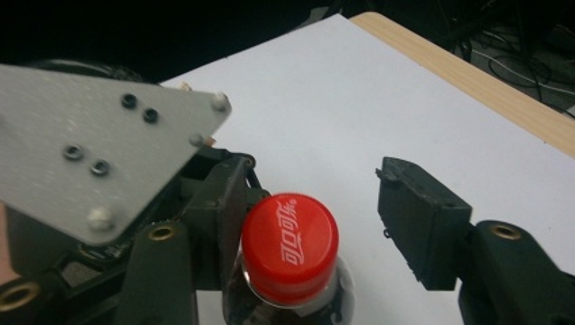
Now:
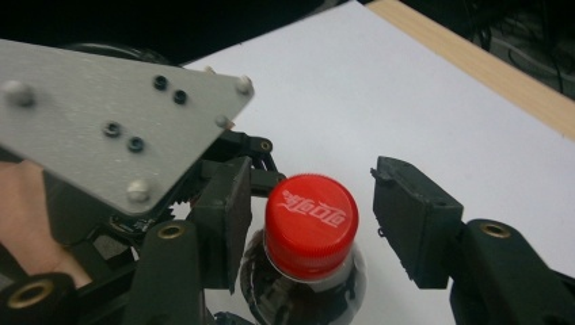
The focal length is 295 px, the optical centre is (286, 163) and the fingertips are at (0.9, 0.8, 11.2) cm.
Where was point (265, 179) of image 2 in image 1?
[248, 196]
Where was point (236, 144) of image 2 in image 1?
[215, 157]
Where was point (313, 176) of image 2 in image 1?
[294, 195]
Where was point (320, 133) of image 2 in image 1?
[307, 145]
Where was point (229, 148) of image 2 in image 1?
[209, 165]
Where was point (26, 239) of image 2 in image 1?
out of view
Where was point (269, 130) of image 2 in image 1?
[254, 143]
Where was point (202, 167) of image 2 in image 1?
[181, 184]
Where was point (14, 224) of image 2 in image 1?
out of view
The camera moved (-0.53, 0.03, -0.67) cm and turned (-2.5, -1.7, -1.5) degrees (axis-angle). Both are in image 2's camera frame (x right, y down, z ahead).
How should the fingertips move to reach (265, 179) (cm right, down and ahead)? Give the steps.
Match in image 1: (248, 196)
Lens distortion: small
Without the rotation = (248, 196) rotated by (2.5, 1.7, 1.5) degrees = (256, 182)
Shift in x = 256 - 265 = -9 px, too small to triangulate
Depth ≈ 15.6 cm
Right of the camera = (x - centre x) · depth / focal length = (265 - 286) · 15.6 / 295 = -1.1 cm
Down from the camera = (y - centre y) · depth / focal length = (179 - 163) · 15.6 / 295 = 0.8 cm
From the fingertips = (right, down, depth) - fingertips = (-1.1, 0.8, 15.6) - (0.9, 0.8, 11.2) = (-2.0, 0.0, 4.4) cm
Would the fingertips close on that exact spot? no
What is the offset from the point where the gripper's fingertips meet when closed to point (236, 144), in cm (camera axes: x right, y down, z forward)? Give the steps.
Match in image 1: (215, 157)
Lens distortion: small
Without the rotation = (215, 157) rotated by (2.5, 1.7, 1.5) degrees = (224, 142)
Shift in x = 224 - 236 = -12 px
Pixels from centre = 224 - 286 = -62 px
Depth = (focal length · move right - pixels from centre · move ahead) / shift = (295 · (-0.53) - (-62) · (-0.67)) / (-12) = (-156.35 - 41.54) / (-12) = -197.89 / (-12) = 16.5 cm
Right of the camera = (x - centre x) · depth / focal length = (236 - 286) · 16.5 / 295 = -2.8 cm
Down from the camera = (y - centre y) · depth / focal length = (144 - 163) · 16.5 / 295 = -1.1 cm
From the fingertips = (right, down, depth) - fingertips = (-2.8, -1.1, 16.5) - (0.9, 0.8, 11.2) = (-3.7, -1.9, 5.3) cm
Would the fingertips close on that exact spot? no
